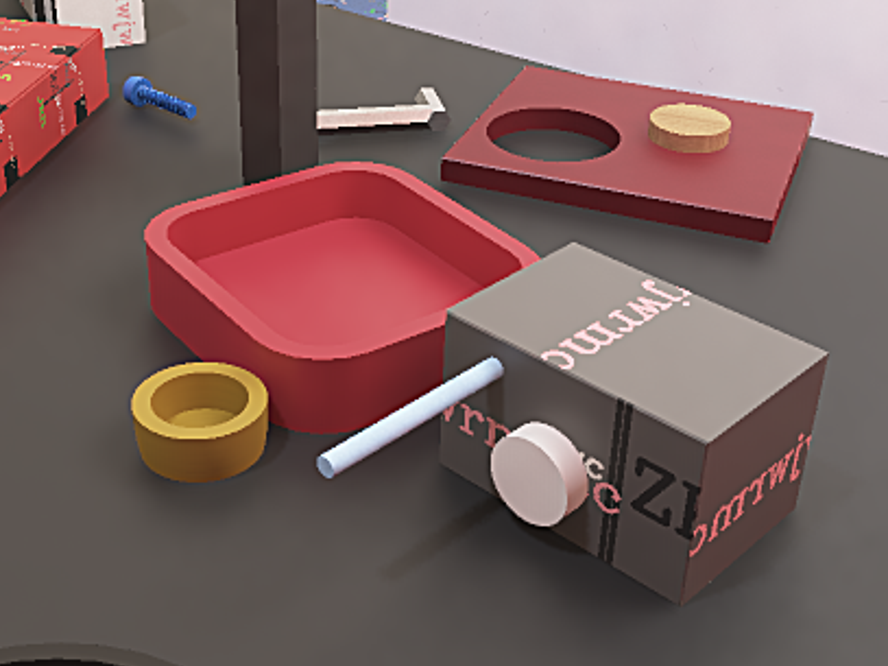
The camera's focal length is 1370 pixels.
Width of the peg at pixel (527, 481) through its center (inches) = 1
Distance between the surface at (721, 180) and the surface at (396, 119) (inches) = 5
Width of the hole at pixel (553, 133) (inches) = 2
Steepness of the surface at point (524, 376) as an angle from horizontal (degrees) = 90
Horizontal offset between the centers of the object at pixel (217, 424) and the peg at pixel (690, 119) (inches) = 10
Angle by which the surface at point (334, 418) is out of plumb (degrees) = 0
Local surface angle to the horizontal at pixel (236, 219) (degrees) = 90
